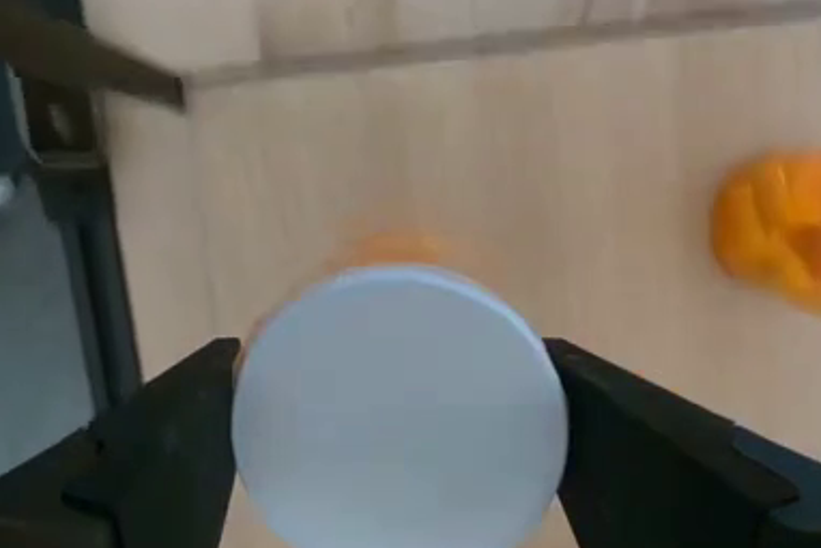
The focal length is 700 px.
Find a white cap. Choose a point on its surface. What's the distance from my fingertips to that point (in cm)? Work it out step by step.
Where the fingertips would meet: at (397, 365), depth: about 10.9 cm
White cap: at (400, 435), depth: about 9.2 cm
Forward = object depth - fingertip depth = 9.2 - 10.9 = -1.7 cm
Right of the fingertips: about -0.1 cm
Down from the fingertips: about 0.6 cm
Distance = sqrt(forward^2 + right^2 + down^2) = sqrt((-1.7)^2 + (-0.1)^2 + 0.6^2) = 1.8 cm
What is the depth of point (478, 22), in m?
0.215
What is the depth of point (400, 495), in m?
0.093
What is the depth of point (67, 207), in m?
0.232
